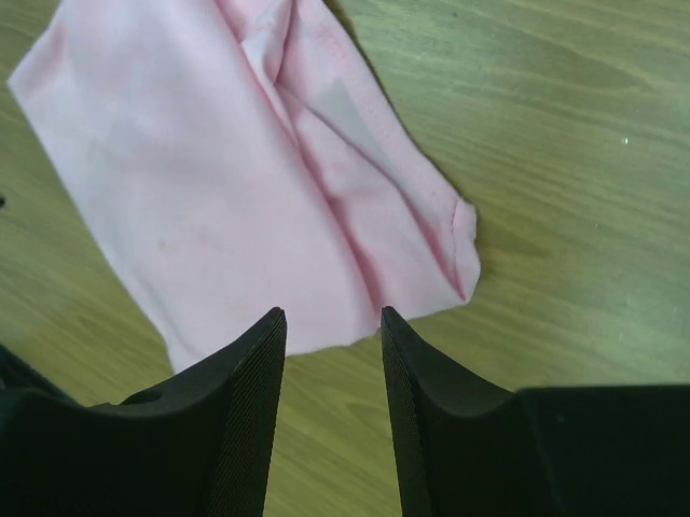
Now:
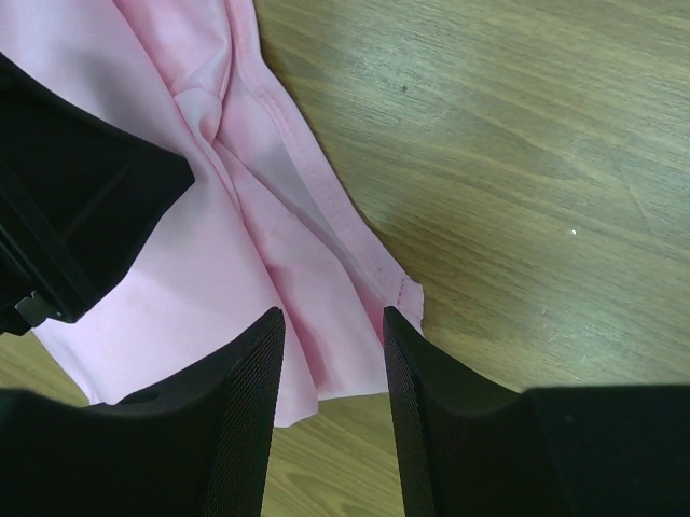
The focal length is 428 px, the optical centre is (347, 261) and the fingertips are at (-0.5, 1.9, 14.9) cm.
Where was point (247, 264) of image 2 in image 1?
[307, 200]
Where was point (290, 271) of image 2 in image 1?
[349, 201]
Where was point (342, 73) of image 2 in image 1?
[394, 6]
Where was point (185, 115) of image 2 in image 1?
[252, 56]
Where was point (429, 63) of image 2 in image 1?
out of view
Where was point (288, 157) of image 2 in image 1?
[346, 93]
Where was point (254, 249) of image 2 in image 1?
[315, 184]
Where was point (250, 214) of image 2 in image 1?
[310, 151]
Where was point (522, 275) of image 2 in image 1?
[573, 189]
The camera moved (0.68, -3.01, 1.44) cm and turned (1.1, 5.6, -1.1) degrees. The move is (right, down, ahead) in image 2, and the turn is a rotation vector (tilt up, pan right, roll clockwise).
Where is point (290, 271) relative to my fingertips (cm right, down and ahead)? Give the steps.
Same point in image 1: (349, 201)
Lens distortion: small
Without the rotation = (349, 201) rotated by (-1.1, -5.6, 1.1) degrees = (308, 209)
Shift in y = 209 - 271 = -62 px
Pixels from centre = 209 - 261 = -52 px
Depth = (focal length * move down - pixels from centre * move ahead) / shift = (428 * (-3.01) - (-52) * 1.44) / (-62) = (-1288.28 - (-74.88)) / (-62) = -1213.4 / (-62) = 19.6 cm
Right of the camera = (x - centre x) * depth / focal length = (290 - 347) * 19.6 / 428 = -2.6 cm
Down from the camera = (y - centre y) * depth / focal length = (271 - 261) * 19.6 / 428 = 0.5 cm
Offset = (right, down, depth) - fingertips = (-2.6, 0.5, 19.6) - (-0.5, 1.9, 14.9) = (-2.1, -1.4, 4.7) cm
Is that point where the fingertips would close? no
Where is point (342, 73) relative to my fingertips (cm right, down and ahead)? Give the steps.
Same point in image 1: (394, 6)
Lens distortion: small
Without the rotation = (394, 6) rotated by (-1.1, -5.6, 1.1) degrees = (356, 19)
Shift in y = 19 - 73 = -54 px
Pixels from centre = 19 - 261 = -242 px
Depth = (focal length * move down - pixels from centre * move ahead) / shift = (428 * (-3.01) - (-242) * 1.44) / (-54) = (-1288.28 - (-348.48)) / (-54) = -939.8 / (-54) = 17.4 cm
Right of the camera = (x - centre x) * depth / focal length = (342 - 347) * 17.4 / 428 = -0.2 cm
Down from the camera = (y - centre y) * depth / focal length = (73 - 261) * 17.4 / 428 = -7.6 cm
Offset = (right, down, depth) - fingertips = (-0.2, -7.6, 17.4) - (-0.5, 1.9, 14.9) = (0.3, -9.5, 2.5) cm
Is that point where the fingertips would close? no
